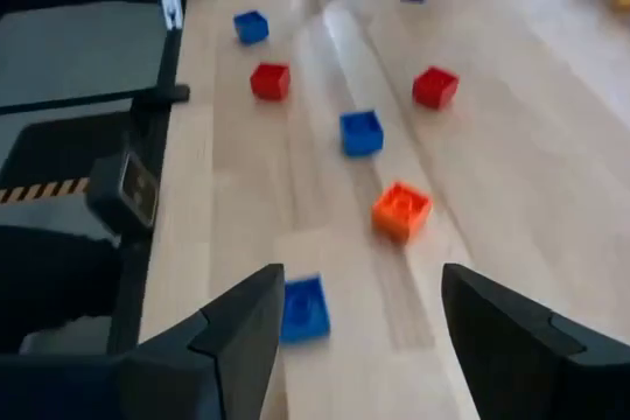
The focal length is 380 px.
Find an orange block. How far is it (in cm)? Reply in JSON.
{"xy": [401, 210], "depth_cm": 26.8}
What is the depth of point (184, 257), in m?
0.28
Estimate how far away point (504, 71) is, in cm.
40.0
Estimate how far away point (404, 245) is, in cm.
27.6
